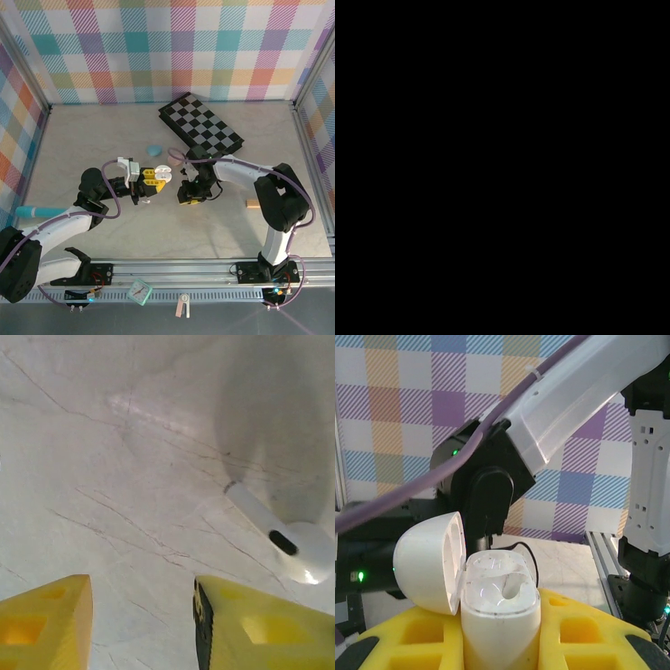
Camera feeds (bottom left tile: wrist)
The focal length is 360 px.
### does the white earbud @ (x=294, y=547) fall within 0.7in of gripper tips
No

